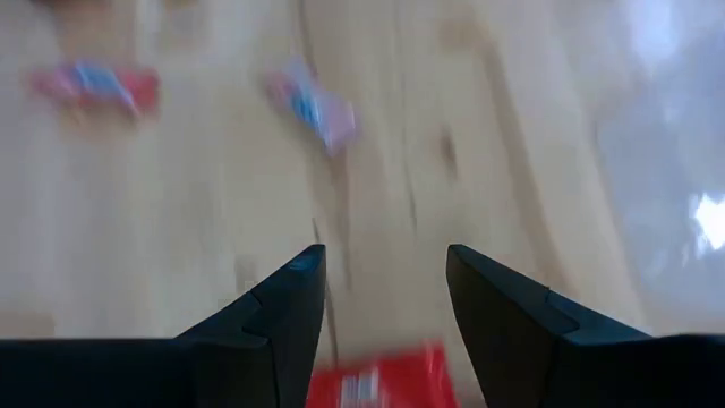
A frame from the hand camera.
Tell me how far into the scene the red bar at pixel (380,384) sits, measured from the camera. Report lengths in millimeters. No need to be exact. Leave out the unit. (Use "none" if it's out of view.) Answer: 167
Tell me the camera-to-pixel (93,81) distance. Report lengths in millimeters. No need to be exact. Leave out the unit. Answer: 195
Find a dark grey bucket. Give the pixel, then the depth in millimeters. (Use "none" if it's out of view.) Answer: none
